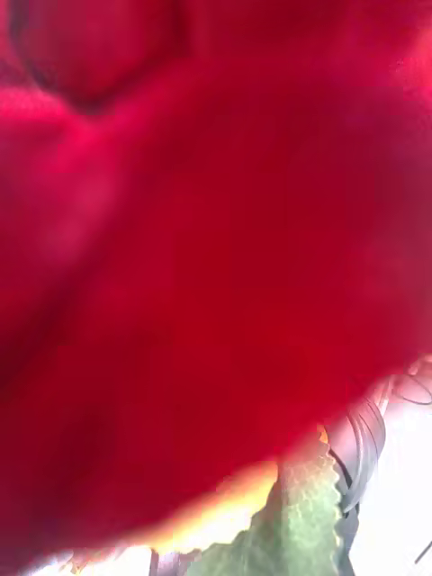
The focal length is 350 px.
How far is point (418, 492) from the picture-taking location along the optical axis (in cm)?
150.0

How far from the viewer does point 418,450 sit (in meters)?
1.74

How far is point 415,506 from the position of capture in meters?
1.44

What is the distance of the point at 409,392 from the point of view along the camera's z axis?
2.18 m

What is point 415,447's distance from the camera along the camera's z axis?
174.7cm

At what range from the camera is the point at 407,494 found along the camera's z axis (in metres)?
1.49

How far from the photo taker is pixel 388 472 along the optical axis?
1581 mm
